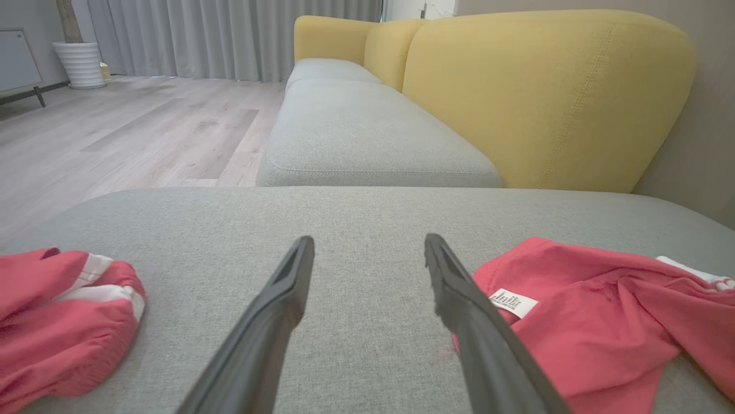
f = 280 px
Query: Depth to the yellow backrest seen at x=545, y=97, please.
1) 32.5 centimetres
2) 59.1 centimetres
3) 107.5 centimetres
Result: 2
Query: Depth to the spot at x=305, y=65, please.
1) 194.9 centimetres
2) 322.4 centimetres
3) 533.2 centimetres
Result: 1
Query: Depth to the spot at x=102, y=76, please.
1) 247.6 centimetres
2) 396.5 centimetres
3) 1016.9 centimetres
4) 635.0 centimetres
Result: 1
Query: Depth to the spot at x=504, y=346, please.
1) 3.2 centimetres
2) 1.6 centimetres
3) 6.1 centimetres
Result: 3
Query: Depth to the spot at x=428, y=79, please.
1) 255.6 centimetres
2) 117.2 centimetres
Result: 2
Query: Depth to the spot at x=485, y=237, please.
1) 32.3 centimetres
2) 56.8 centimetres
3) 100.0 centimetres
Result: 1
